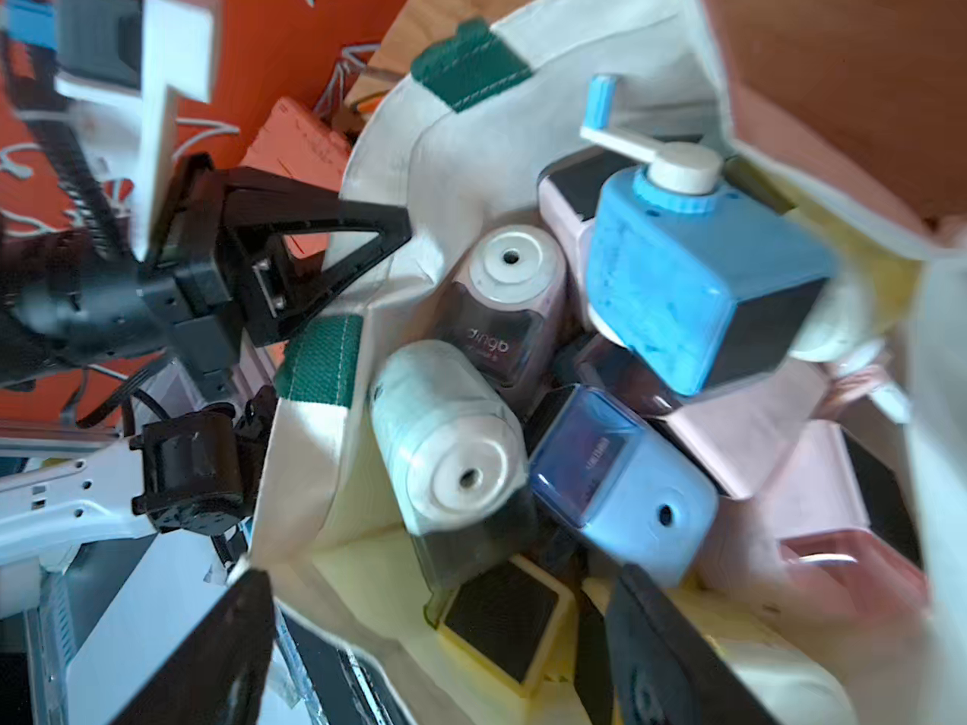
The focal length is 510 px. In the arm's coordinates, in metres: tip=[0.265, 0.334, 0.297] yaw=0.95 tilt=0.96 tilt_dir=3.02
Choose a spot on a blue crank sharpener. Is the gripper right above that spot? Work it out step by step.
Blue crank sharpener: pixel (685, 277)
Going straight down, the gripper lands at: (651, 544)
Error right in the picture: about 0.035 m
Error up in the picture: about 0.087 m
Picture right, in the arm's axes = (cos(yaw), sin(yaw)) = (cos(0.95), sin(0.95)) = (0.582, 0.813)
Picture up, in the arm's axes = (-sin(yaw), cos(yaw)) = (-0.813, 0.582)
Move = error right * picture right + error up * picture up = 0.035 * (0.582, 0.813) + 0.087 * (-0.813, 0.582) = (-0.050, 0.079) m
New position = tip + move = (0.265, 0.334) + (-0.050, 0.079) = (0.215, 0.413) m
Length of the move = sqrt((-0.050)^2 + 0.079^2) = 0.093 m
Lined up (within 0.02 m)? 0.093 >= 0.02, so no
